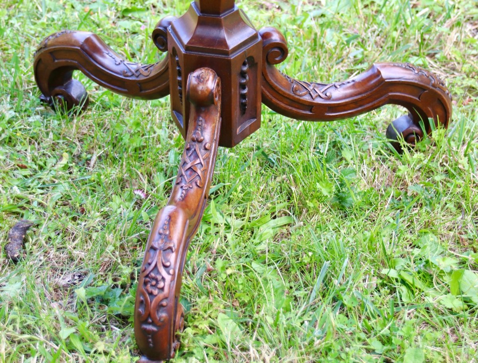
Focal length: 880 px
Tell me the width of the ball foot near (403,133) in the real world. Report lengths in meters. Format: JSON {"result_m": 0.052}
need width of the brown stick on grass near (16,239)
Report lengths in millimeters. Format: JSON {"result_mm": 24}
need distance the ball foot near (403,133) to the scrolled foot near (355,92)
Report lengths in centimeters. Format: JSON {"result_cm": 13.6}
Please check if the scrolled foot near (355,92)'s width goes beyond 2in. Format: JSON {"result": true}
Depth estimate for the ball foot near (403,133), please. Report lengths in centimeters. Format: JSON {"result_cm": 149.9}
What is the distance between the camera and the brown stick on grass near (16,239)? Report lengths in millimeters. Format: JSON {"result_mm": 1340}
